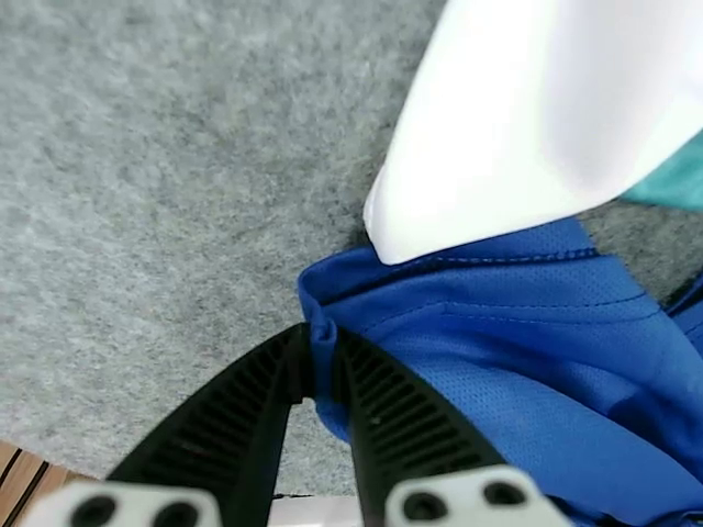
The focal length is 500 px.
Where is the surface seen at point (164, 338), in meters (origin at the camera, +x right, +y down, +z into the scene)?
(-0.057, 0.027, 0.165)

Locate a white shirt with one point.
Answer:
(549, 110)

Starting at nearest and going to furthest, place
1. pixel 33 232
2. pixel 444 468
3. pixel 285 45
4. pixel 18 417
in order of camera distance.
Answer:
1. pixel 444 468
2. pixel 285 45
3. pixel 33 232
4. pixel 18 417

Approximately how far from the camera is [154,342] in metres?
0.165

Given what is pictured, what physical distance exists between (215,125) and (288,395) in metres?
0.066

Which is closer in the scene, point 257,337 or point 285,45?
point 285,45

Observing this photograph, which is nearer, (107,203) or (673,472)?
(107,203)

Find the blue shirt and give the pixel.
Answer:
[526,373]

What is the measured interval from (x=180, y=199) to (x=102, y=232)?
0.082ft

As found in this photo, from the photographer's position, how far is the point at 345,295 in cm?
14.4

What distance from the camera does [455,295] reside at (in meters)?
0.142

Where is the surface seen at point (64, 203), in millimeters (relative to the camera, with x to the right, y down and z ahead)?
(-71, -14, 130)

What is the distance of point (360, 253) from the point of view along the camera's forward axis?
0.138m

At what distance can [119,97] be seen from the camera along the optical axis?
0.113 meters

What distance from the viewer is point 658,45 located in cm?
9.1

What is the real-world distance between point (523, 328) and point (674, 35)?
0.270 ft

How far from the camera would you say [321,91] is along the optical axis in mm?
114

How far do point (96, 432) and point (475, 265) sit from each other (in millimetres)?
159

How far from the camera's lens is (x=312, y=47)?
4.26 inches
